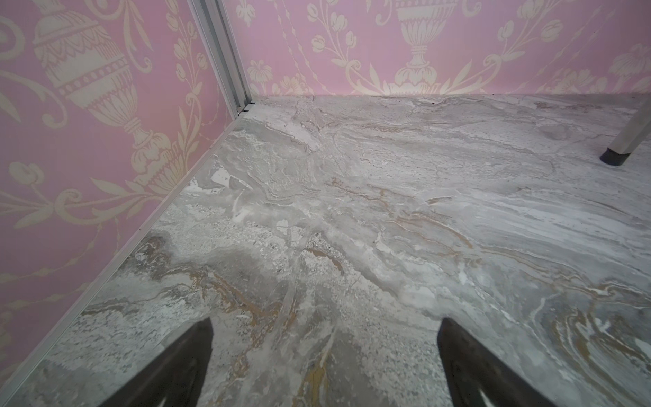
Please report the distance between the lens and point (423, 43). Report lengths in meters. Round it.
around 0.35m
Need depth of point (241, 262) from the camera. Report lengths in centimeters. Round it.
around 20cm
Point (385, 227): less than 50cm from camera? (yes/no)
yes
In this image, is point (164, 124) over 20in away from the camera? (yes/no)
no
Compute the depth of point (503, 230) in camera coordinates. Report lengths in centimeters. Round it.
around 19cm
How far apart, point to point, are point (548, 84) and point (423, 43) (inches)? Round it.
around 8in
